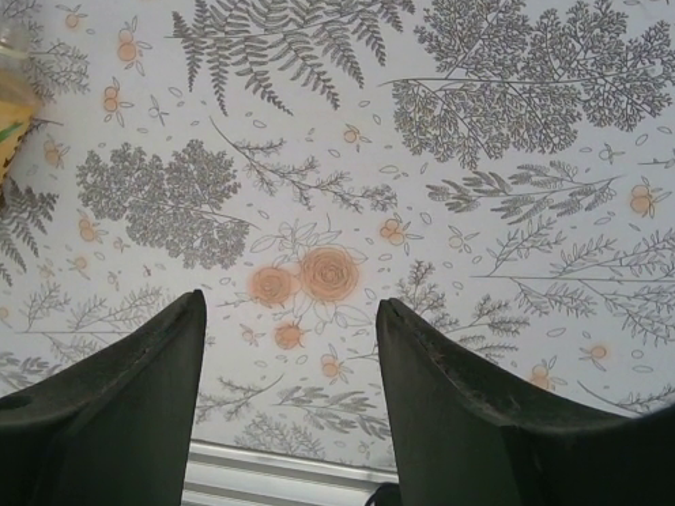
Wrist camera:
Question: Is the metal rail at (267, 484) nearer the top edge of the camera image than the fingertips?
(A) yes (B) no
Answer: B

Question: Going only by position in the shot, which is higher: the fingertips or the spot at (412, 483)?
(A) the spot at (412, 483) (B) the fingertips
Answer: B

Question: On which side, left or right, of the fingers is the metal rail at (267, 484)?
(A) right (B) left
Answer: B

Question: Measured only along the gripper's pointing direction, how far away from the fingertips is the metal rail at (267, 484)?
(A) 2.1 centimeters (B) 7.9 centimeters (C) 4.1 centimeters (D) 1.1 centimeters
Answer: C

